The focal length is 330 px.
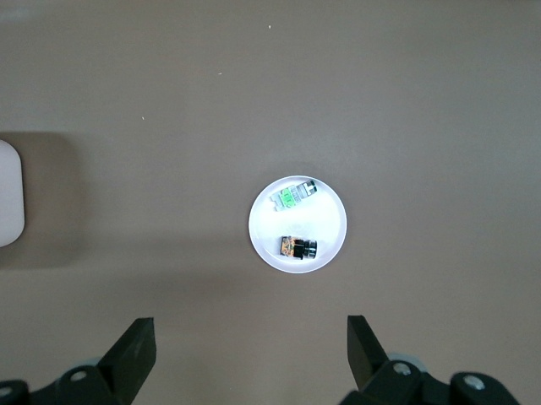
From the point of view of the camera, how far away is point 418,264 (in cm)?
64.3

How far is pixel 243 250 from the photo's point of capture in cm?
63.1

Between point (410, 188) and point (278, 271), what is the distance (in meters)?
0.303

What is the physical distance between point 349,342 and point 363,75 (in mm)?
583

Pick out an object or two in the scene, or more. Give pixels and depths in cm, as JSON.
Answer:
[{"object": "orange switch", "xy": [297, 248], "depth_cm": 60.7}, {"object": "small white plate", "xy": [326, 224], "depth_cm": 62.9}, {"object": "white lidded box", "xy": [9, 193], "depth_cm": 56.0}, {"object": "green-and-white component", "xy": [294, 195], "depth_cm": 59.8}]

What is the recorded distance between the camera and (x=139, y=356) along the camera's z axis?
0.432 ft

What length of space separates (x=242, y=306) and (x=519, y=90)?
2.248ft

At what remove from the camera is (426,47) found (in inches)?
24.48

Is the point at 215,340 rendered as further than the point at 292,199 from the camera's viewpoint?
Yes

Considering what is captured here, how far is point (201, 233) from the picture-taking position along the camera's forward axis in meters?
0.626

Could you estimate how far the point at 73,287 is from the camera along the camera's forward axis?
62.3cm

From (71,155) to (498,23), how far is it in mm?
853

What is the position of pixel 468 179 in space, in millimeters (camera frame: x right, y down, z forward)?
(385, -48, 637)

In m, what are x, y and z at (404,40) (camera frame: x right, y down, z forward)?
(0.253, -0.314, 0.620)

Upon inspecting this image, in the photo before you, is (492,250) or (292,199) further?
(492,250)

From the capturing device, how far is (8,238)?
569 mm

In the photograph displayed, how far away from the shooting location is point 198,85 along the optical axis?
61.2 centimetres
